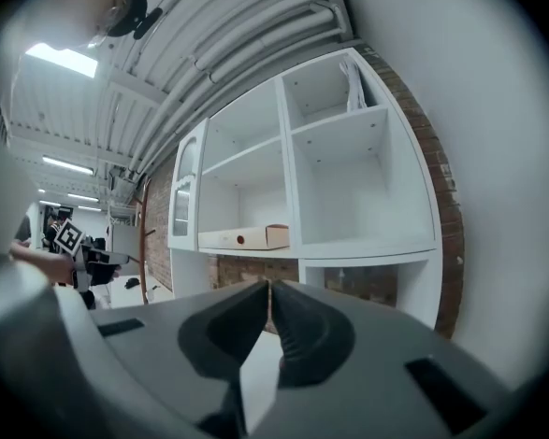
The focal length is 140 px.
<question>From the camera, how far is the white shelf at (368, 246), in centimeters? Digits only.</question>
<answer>24.3</answer>
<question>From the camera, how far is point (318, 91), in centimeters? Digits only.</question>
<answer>44.3</answer>
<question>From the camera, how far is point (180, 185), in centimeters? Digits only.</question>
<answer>60.8</answer>
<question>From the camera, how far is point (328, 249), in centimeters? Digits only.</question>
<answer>28.0</answer>
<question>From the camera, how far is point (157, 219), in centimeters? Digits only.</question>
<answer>159.5</answer>
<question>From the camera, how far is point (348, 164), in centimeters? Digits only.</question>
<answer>48.2</answer>
